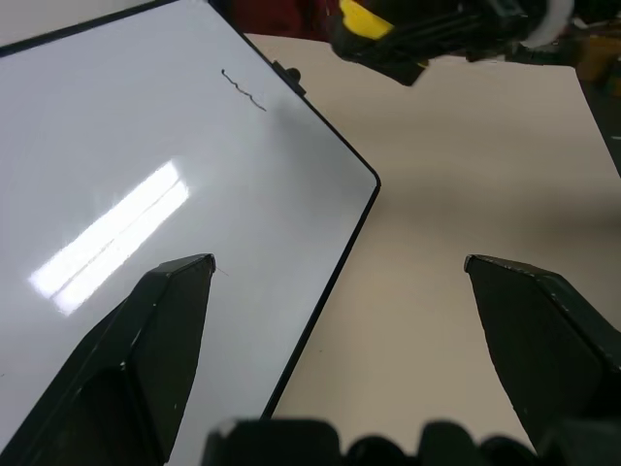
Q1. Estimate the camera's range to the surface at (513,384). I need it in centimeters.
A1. around 8.1 centimeters

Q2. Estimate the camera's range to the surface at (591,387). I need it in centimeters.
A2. around 6.1 centimeters

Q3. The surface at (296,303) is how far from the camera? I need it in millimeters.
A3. around 228 millimeters

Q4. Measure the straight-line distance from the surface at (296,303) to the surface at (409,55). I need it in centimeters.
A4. around 15.4 centimeters

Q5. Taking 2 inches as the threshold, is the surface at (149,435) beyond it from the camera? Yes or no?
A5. yes

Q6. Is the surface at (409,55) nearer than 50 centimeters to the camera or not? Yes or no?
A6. yes

